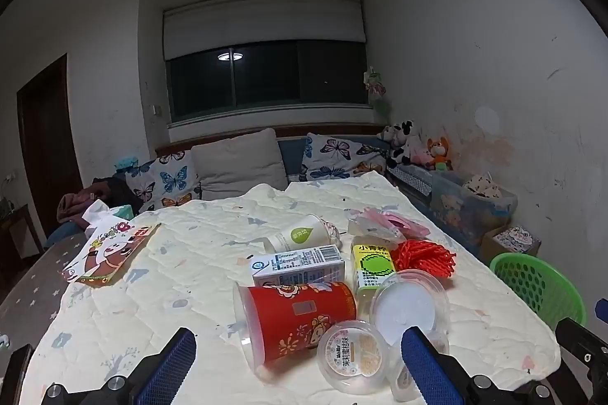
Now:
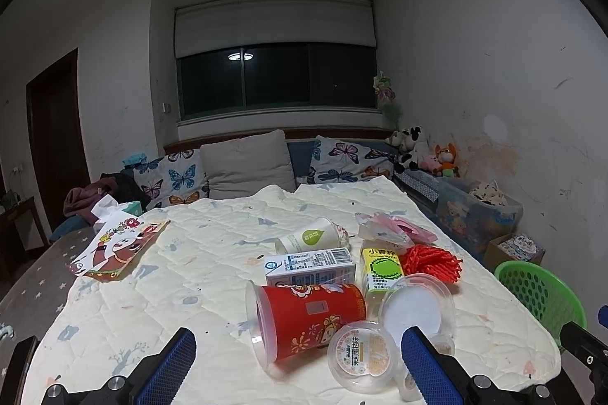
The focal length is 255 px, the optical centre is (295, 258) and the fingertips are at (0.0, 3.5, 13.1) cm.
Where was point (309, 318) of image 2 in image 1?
[296, 319]
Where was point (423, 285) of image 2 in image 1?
[416, 280]
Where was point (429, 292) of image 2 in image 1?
[422, 287]
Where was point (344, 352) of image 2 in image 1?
[334, 353]
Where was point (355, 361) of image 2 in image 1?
[346, 361]
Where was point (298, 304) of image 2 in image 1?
[284, 305]
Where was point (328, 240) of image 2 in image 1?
[317, 238]
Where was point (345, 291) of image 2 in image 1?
[334, 289]
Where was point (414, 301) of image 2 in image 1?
[406, 298]
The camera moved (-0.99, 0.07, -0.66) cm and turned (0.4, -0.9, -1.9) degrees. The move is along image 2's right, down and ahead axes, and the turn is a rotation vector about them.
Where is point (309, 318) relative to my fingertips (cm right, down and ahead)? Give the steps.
Same point in image 1: (296, 319)
Lens distortion: small
With the camera's turn undone = (296, 319) rotated by (-0.4, 0.9, 1.9) degrees = (298, 321)
Disparity in x = 298 − 309 = -11 px
Pixels from centre = 298 − 295 = 3 px
Depth = (focal length × move right − pixels from centre × move ahead) ÷ disparity = (255 × (-0.99) − 3 × (-0.66)) ÷ (-11) = (-252.45 − (-1.98)) ÷ (-11) = -250.47 ÷ (-11) = 22.8 cm
Right of the camera ≈ 1.2 cm
Down from the camera ≈ 5.5 cm
From the fingertips = (right, down, depth) − fingertips = (1.2, 5.5, 22.8) − (0.0, 3.5, 13.1) = (1.2, 2.0, 9.7) cm
If I closed now, would that point be between the fingertips? no
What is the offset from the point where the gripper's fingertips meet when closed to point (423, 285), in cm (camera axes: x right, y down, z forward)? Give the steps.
Same point in image 1: (416, 280)
Lens distortion: too large to triangulate
Depth ≈ 26.5 cm
Right of the camera ≈ 14.6 cm
Down from the camera ≈ 3.1 cm
From the fingertips = (right, down, depth) − fingertips = (14.6, 3.1, 26.5) − (0.0, 3.5, 13.1) = (14.6, -0.4, 13.4) cm
If I closed now, would that point be between the fingertips? no
